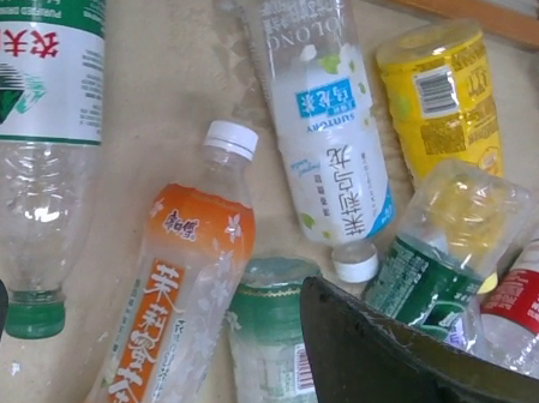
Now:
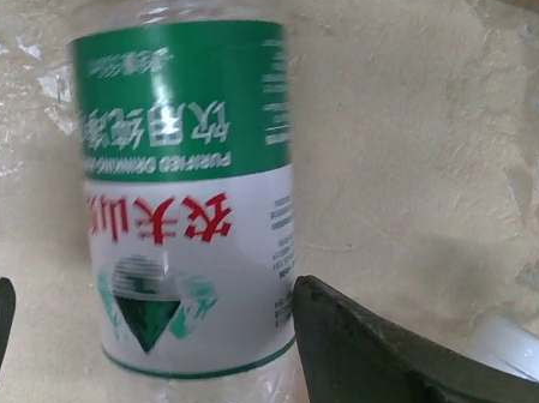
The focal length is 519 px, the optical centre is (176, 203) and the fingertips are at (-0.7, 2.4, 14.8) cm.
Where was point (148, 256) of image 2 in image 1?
[9, 63]
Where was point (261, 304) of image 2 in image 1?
[70, 98]
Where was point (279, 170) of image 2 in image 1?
[89, 33]
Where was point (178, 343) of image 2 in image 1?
[19, 116]
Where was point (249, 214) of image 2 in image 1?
[68, 48]
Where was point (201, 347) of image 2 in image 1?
[32, 121]
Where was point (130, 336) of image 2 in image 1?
out of view
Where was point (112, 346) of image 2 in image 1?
out of view
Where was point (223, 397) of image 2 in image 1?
[45, 156]
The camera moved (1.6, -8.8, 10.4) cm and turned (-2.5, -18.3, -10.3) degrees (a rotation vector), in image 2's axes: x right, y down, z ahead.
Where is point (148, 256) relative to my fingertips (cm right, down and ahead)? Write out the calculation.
Match in image 1: (9, 63)
Lens distortion: small
Without the rotation = (9, 63) rotated by (2.5, 18.3, 10.3) degrees = (207, 32)
Disparity in y = 32 - 256 = -224 px
Pixels from centre = 32 - 203 = -171 px
Depth = (focal length × move down - pixels from centre × move ahead) / disparity = (519 × (-8.8) - (-171) × 10.4) / (-224) = (-4567.2 - (-1778.4)) / (-224) = -2788.8 / (-224) = 12.5 cm
Right of the camera = (x - centre x) × depth / focal length = (148 - 176) × 12.5 / 519 = -0.7 cm
Down from the camera = (y - centre y) × depth / focal length = (256 - 203) × 12.5 / 519 = 1.3 cm
Offset = (right, down, depth) - fingertips = (-0.7, 1.3, 12.5) - (-0.7, 2.4, 14.8) = (0.0, -1.1, -2.3) cm
Between the fingers? no
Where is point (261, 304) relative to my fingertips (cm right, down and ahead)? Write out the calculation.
Match in image 1: (70, 98)
Lens distortion: small
Without the rotation = (70, 98) rotated by (2.5, 18.3, 10.3) degrees = (259, 73)
Disparity in y = 73 - 304 = -231 px
Pixels from centre = 73 - 203 = -130 px
Depth = (focal length × move down - pixels from centre × move ahead) / disparity = (519 × (-8.8) - (-130) × 10.4) / (-231) = (-4567.2 - (-1352)) / (-231) = -3215.2 / (-231) = 13.9 cm
Right of the camera = (x - centre x) × depth / focal length = (261 - 176) × 13.9 / 519 = 2.3 cm
Down from the camera = (y - centre y) × depth / focal length = (304 - 203) × 13.9 / 519 = 2.7 cm
Offset = (right, down, depth) - fingertips = (2.3, 2.7, 13.9) - (-0.7, 2.4, 14.8) = (3.0, 0.3, -0.9) cm
Between the fingers? maybe
